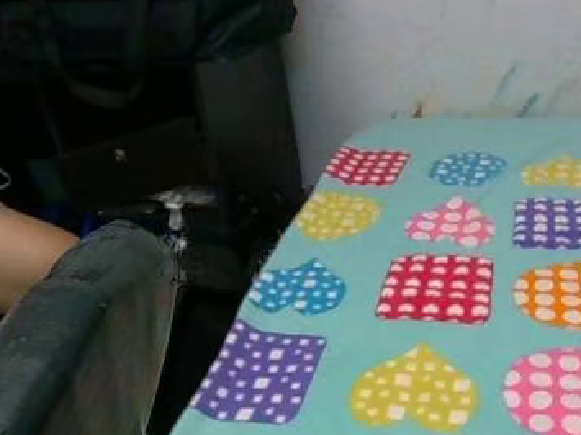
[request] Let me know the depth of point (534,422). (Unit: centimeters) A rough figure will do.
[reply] 59 centimeters
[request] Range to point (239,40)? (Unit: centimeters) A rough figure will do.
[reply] 98 centimeters
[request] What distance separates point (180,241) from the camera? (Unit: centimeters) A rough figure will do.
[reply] 115 centimeters
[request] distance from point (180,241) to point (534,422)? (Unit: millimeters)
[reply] 708 millimeters
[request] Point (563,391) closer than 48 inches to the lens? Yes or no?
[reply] yes
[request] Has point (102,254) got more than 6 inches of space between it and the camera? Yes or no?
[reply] no
